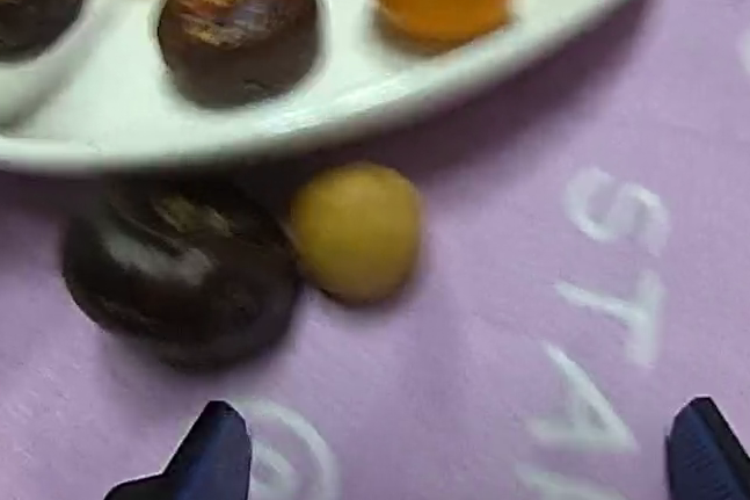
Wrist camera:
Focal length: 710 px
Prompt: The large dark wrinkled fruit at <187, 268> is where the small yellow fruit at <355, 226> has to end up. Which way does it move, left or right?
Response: left

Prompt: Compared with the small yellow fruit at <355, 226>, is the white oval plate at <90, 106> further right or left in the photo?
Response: left

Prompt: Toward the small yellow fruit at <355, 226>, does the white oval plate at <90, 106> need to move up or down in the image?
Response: down

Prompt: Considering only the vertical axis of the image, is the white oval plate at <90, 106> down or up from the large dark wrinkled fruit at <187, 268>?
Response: up

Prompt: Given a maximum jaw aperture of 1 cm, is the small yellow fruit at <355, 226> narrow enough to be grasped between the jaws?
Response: no

